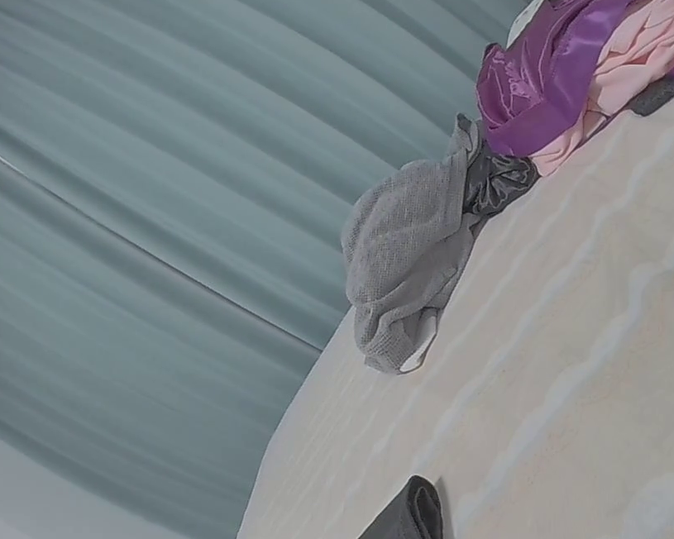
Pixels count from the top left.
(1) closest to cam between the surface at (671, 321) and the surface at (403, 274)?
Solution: The surface at (671, 321)
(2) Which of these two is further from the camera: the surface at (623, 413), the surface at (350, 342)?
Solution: The surface at (350, 342)
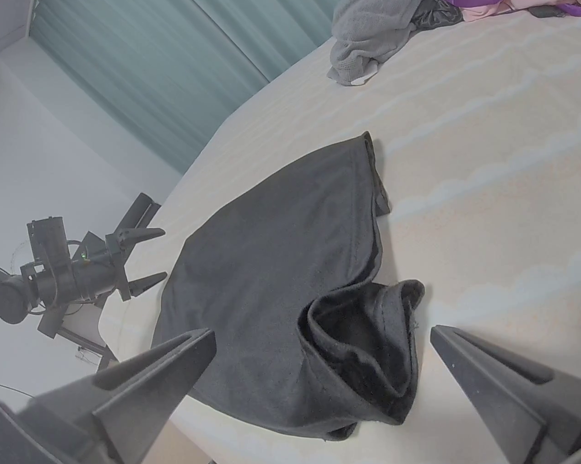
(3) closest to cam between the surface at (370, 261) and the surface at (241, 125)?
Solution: The surface at (370, 261)
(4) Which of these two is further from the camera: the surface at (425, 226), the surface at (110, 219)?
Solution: The surface at (110, 219)
